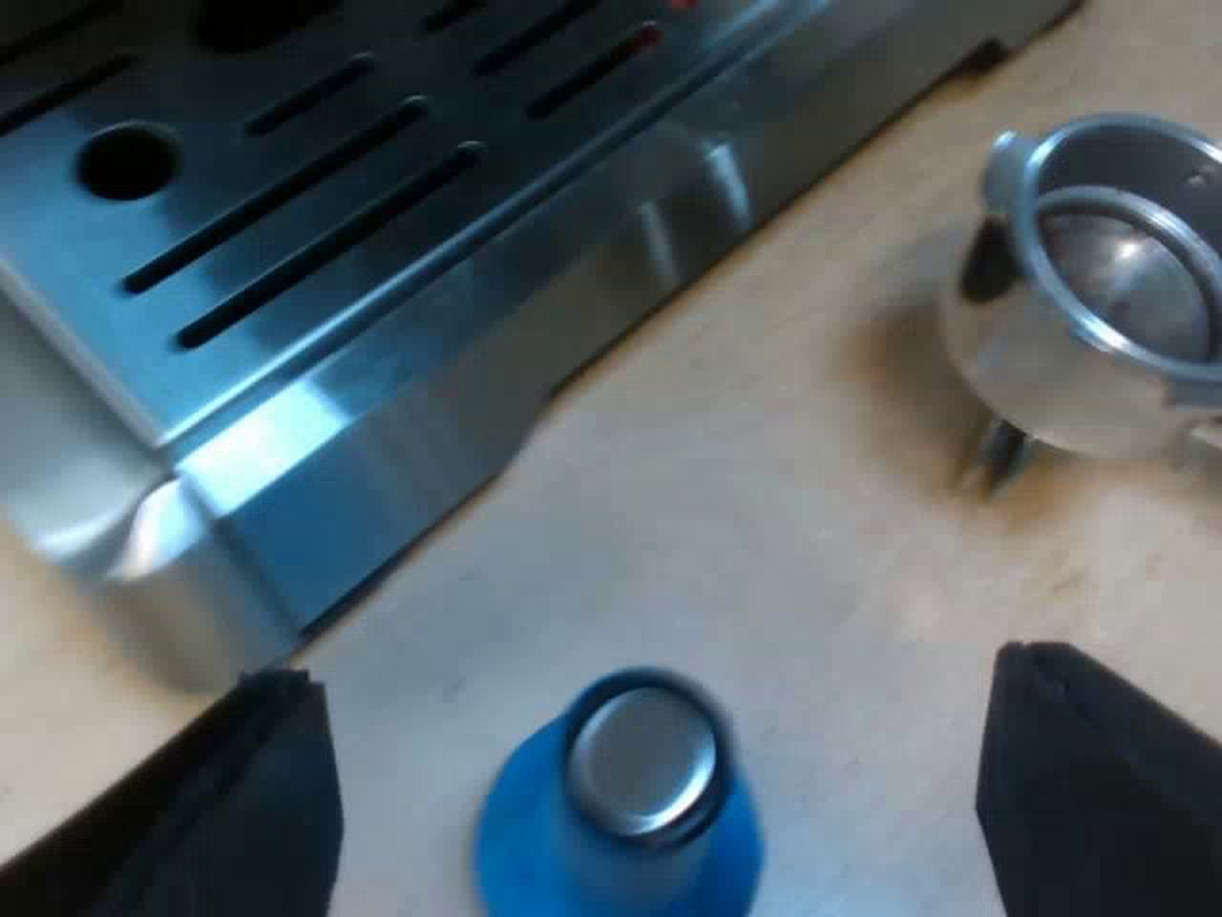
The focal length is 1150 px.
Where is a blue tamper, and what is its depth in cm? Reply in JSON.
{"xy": [617, 812], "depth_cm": 14.8}
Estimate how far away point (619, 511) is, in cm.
24.7
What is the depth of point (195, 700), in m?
0.222
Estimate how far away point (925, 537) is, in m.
0.249
